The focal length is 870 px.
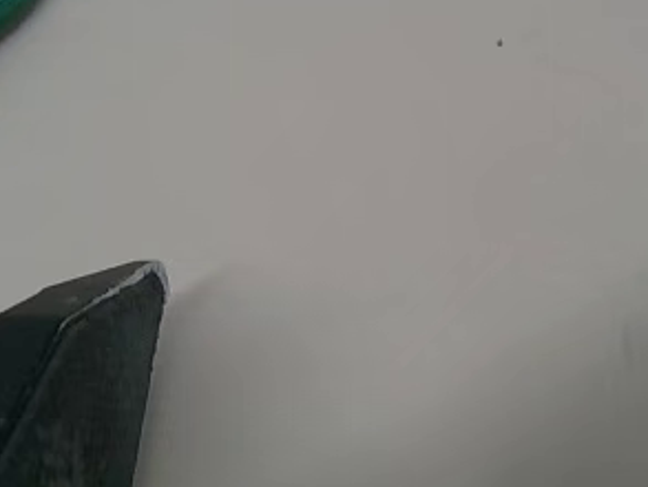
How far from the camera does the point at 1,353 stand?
0.07 m

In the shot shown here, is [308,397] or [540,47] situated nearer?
[308,397]

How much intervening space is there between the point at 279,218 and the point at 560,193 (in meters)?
0.04

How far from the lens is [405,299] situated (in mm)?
104

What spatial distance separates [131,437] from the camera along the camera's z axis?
95mm

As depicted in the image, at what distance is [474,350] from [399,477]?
0.054 ft

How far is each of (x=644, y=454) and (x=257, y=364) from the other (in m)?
0.04

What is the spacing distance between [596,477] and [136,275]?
0.170 ft

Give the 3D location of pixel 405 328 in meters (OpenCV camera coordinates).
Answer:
(0.010, 0.010, 0.102)

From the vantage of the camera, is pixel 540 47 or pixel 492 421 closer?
pixel 492 421

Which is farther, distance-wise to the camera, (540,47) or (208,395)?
(540,47)

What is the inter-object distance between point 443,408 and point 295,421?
0.054 ft

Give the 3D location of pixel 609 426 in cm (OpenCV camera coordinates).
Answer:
(3.0, 1.9, 9.2)

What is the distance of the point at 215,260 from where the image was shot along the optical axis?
113 mm

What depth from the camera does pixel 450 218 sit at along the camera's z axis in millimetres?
109

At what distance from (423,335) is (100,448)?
3.8 cm

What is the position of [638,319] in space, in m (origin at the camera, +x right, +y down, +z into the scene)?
(0.036, 0.009, 0.097)

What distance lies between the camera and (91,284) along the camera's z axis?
0.289 feet

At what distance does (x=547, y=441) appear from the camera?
92mm

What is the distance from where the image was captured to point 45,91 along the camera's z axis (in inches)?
5.38

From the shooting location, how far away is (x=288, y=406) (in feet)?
0.33
